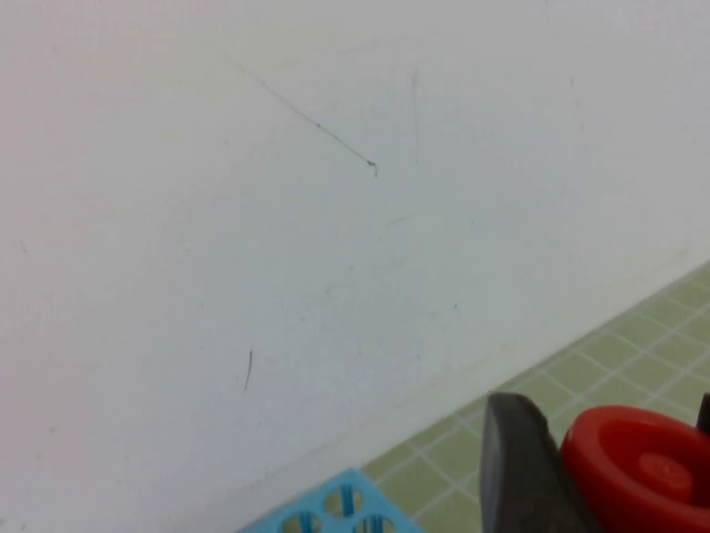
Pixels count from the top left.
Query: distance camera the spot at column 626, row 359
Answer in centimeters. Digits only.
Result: 60
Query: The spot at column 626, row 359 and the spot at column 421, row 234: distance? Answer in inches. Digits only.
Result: 10
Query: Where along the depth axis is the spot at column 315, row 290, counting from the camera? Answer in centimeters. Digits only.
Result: 45
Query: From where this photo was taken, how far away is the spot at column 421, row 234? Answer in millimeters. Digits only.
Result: 483
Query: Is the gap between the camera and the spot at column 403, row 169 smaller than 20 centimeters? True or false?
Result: False
